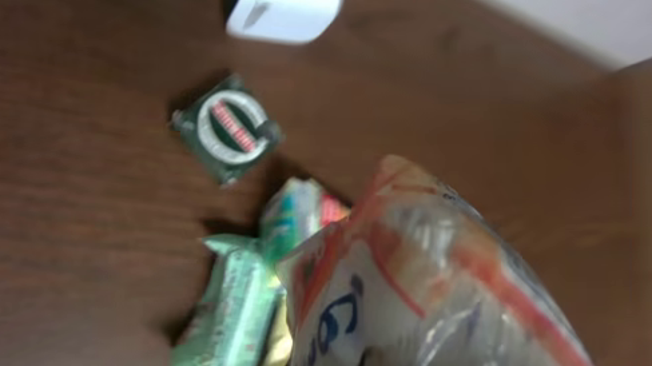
Input: If a banner gradually covered the image from the bottom up, which of the mint-green plastic wipes pack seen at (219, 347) or the packet seen at (227, 131) would be hidden first?
Output: the mint-green plastic wipes pack
Input: In standard image coordinates, where y grows downward, which of the packet seen at (227, 131) or the mint-green plastic wipes pack has the larger y value?
Output: the mint-green plastic wipes pack
Input: To bring the mint-green plastic wipes pack to the middle of the view, should the viewport pan left or right?
Output: left
Input: Would swinging the camera left bring the packet seen at (227, 131) closer to the middle of the image?
Output: yes
